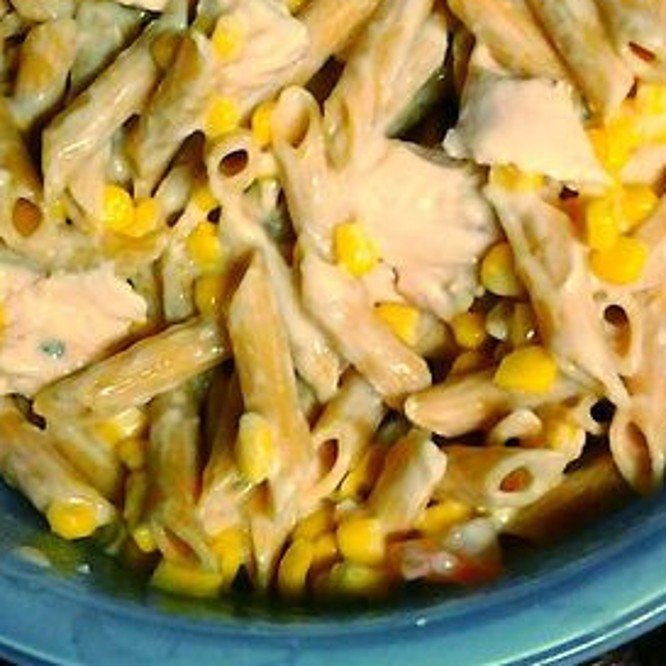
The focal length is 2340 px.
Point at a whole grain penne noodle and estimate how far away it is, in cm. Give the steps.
Pixel: (269, 384)
Endpoints: (250, 257), (293, 515)
Size in pixels = √((293 − 250)² + (515 − 257)²) = 262 px
Real size ≈ 4.9 cm
Depth = focal length × real size ÷ size in pixels = 2340 × 4.9 ÷ 262 = 43.8 cm
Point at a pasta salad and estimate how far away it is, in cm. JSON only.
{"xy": [313, 152], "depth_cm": 45.3}
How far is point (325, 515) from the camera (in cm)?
44.4
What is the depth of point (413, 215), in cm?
45.1
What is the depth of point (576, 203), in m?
0.45
